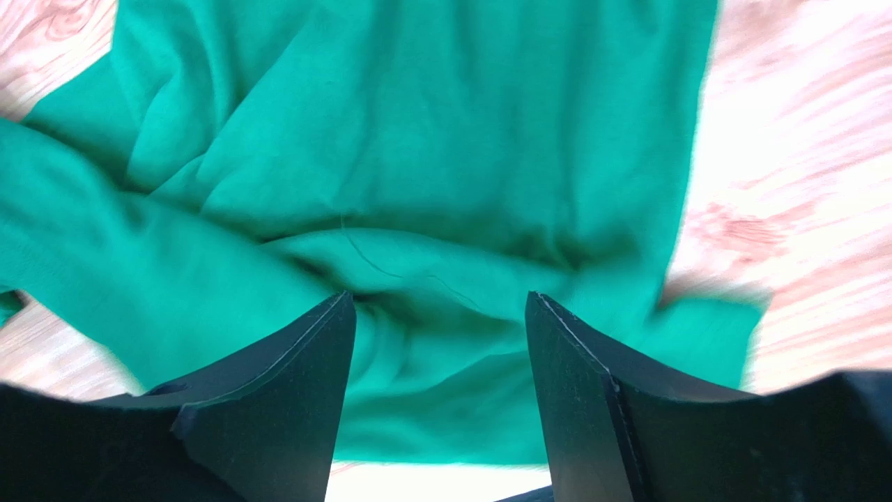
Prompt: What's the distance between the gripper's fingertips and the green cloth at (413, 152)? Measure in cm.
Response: ~9.9 cm

